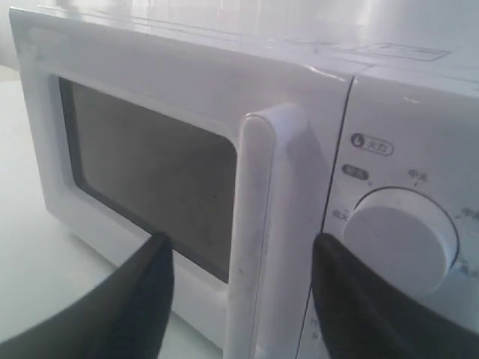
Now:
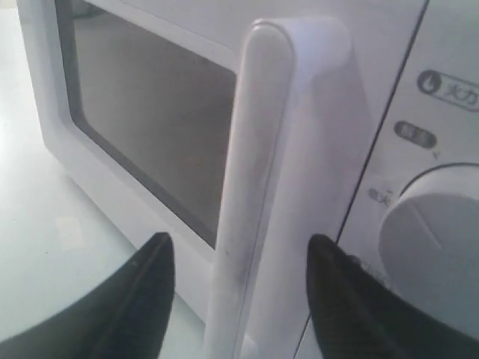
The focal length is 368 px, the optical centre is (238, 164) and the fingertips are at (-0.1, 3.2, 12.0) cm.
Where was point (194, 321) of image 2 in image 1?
[208, 349]
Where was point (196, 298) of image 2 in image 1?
[209, 327]
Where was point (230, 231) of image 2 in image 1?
[241, 252]
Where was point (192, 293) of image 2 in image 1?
[206, 323]
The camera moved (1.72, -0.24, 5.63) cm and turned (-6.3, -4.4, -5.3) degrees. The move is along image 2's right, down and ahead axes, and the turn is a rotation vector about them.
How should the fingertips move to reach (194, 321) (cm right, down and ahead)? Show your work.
In image 1: (208, 349)
Lens distortion: small
With the camera's turn undone = (208, 349) rotated by (6.3, 4.4, 5.3) degrees = (223, 298)
Disparity in x = 223 - 194 = 29 px
Pixels from centre = 223 - 238 = -15 px
Depth = (focal length × move right - pixels from centre × move ahead) / disparity = (368 × 1.72 - (-15) × 5.63) / 29 = (632.96 - (-84.45)) / 29 = 717.41 / 29 = 24.7 cm
Right of the camera = (x - centre x) × depth / focal length = (194 - 238) × 24.7 / 368 = -3.0 cm
Down from the camera = (y - centre y) × depth / focal length = (321 - 164) × 24.7 / 368 = 10.5 cm
From the fingertips = (right, down, depth) - fingertips = (-3.0, 10.5, 24.7) - (-0.1, 3.2, 12.0) = (-2.9, 7.3, 12.7) cm
Between the fingers? no
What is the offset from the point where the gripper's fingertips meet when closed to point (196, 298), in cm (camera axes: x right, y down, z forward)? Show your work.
In image 1: (209, 327)
Lens distortion: small
With the camera's turn undone = (209, 327) rotated by (6.3, 4.4, 5.3) degrees = (225, 278)
Disparity in x = 225 - 196 = 29 px
Pixels from centre = 225 - 238 = -13 px
Depth = (focal length × move right - pixels from centre × move ahead) / disparity = (368 × 1.72 - (-13) × 5.63) / 29 = (632.96 - (-73.19)) / 29 = 706.15 / 29 = 24.3 cm
Right of the camera = (x - centre x) × depth / focal length = (196 - 238) × 24.3 / 368 = -2.8 cm
Down from the camera = (y - centre y) × depth / focal length = (298 - 164) × 24.3 / 368 = 8.8 cm
From the fingertips = (right, down, depth) - fingertips = (-2.8, 8.8, 24.3) - (-0.1, 3.2, 12.0) = (-2.7, 5.6, 12.3) cm
Between the fingers? no
